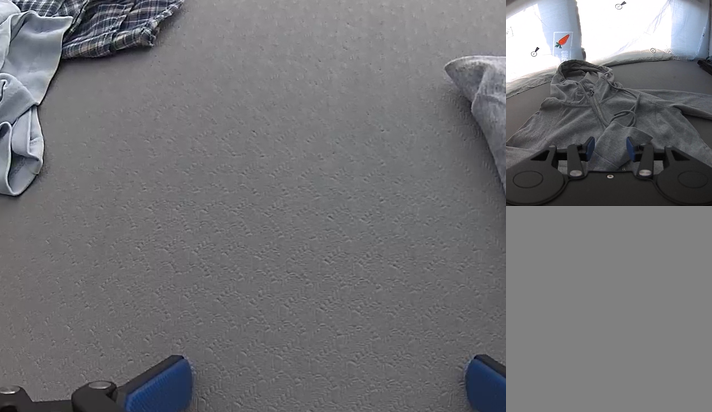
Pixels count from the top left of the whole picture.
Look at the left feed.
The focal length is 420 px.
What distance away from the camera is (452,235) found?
160mm

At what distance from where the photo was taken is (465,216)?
16.3 cm

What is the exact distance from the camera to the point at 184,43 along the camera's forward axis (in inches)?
9.98

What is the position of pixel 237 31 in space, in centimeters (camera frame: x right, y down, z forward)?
(-1.3, -11.1, 25.1)

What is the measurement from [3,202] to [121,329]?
120mm

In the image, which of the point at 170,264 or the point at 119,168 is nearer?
the point at 170,264

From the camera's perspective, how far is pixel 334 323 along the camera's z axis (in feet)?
0.495

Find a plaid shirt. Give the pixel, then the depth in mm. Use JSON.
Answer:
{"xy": [122, 5], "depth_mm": 275}

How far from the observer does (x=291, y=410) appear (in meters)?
0.138

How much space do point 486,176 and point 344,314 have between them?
94 mm

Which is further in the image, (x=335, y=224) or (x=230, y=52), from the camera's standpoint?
(x=230, y=52)

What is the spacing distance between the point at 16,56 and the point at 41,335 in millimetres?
209

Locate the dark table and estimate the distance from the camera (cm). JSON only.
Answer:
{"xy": [301, 133], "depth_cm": 19.9}

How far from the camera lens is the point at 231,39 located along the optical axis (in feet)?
0.810

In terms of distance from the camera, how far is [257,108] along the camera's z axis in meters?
0.212

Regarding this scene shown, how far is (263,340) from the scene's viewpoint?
0.153 metres

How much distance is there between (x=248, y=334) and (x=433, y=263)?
79 mm

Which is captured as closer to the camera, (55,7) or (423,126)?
(423,126)

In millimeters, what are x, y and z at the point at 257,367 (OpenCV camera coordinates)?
(0, 59, 148)
